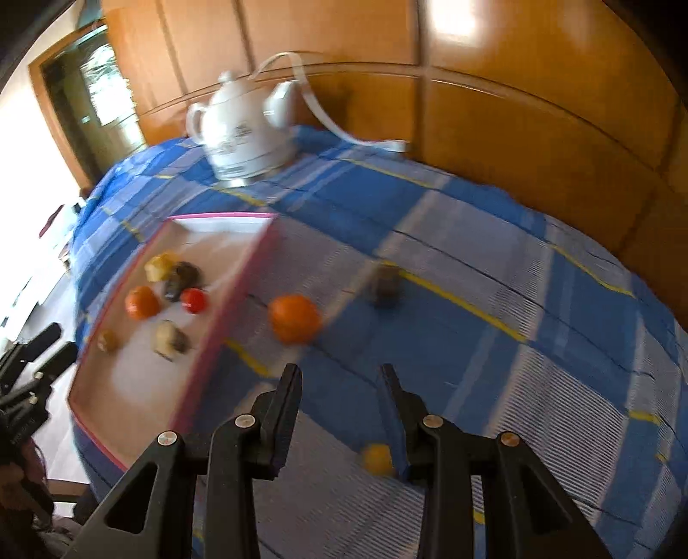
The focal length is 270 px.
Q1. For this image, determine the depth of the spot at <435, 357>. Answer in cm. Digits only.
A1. 20.6

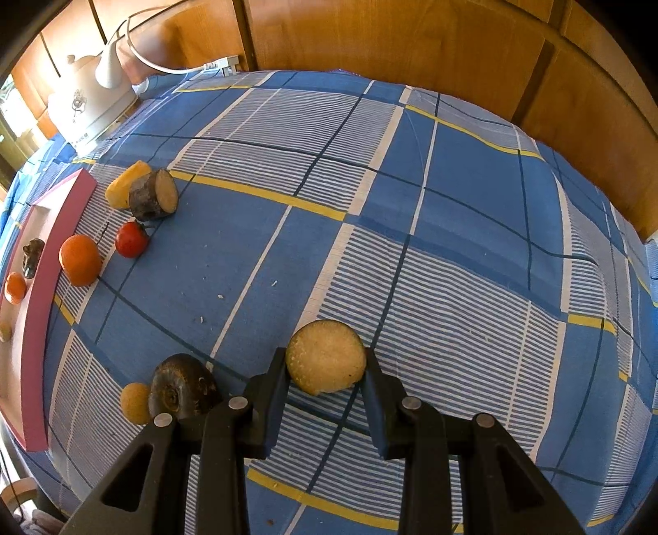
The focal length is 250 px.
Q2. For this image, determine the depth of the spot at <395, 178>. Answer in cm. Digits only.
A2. 16.2

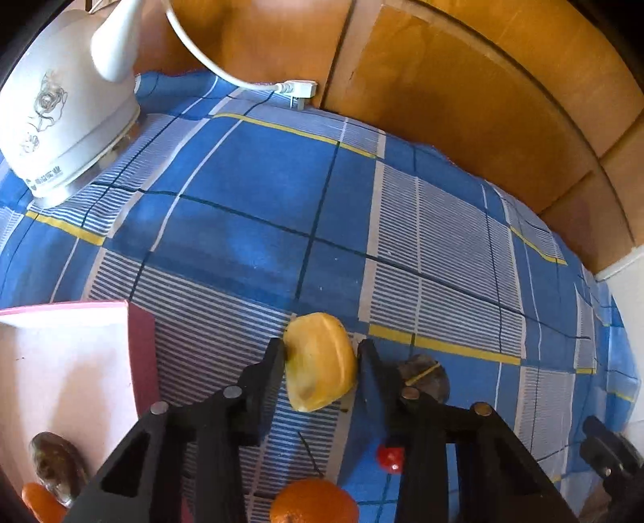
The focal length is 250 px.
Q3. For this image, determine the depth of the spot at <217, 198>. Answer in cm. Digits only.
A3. 14.9

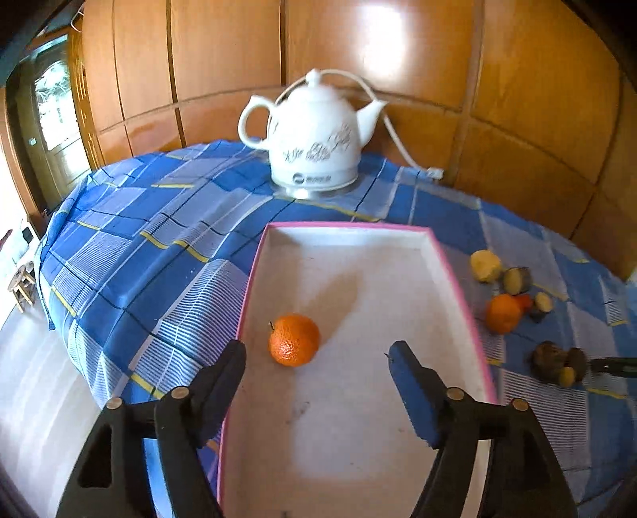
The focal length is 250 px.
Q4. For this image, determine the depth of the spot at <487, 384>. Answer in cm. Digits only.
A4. 14.1

